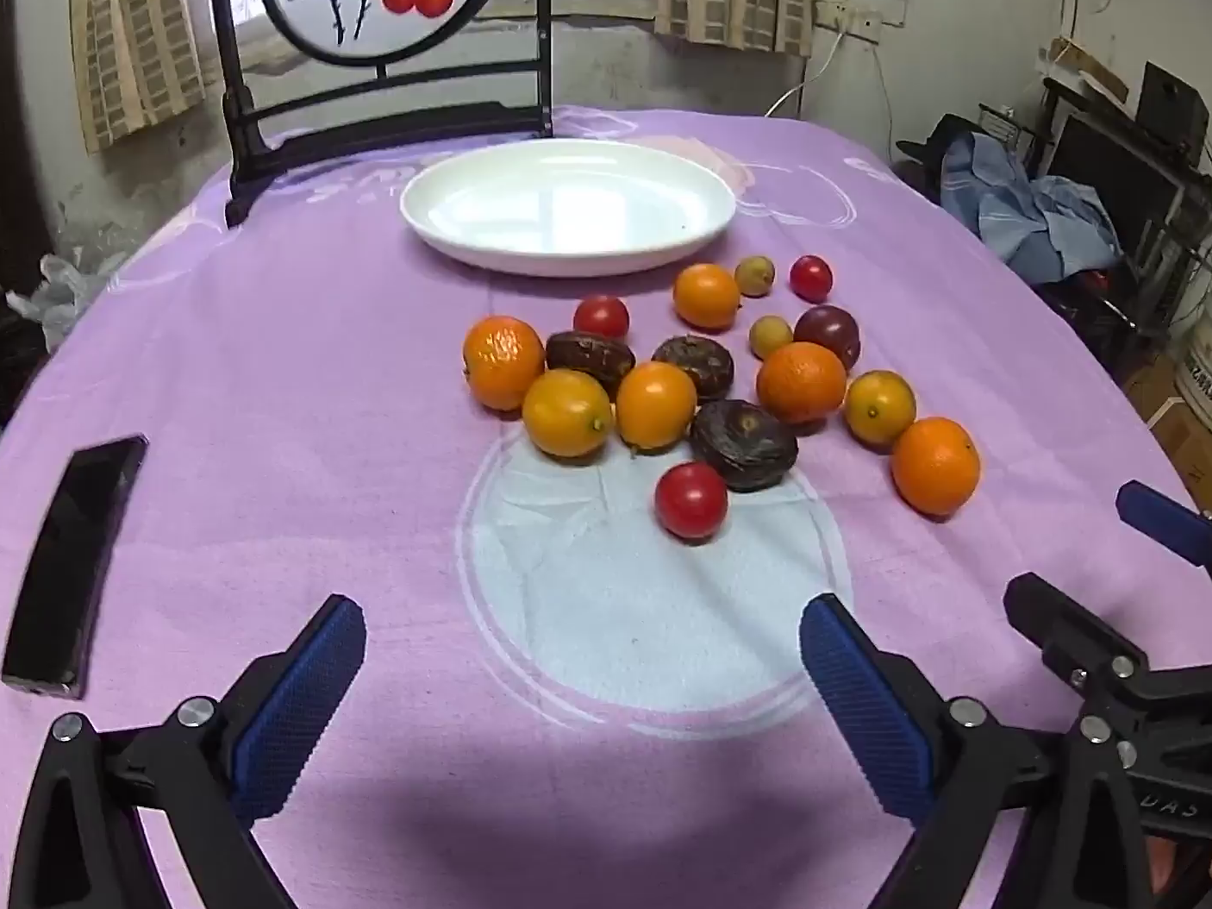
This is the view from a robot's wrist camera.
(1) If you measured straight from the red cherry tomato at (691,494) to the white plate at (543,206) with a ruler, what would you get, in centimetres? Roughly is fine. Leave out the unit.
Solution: 30
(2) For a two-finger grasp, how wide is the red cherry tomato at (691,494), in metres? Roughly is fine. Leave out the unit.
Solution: 0.03
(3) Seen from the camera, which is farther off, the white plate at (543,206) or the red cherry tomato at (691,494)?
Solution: white plate
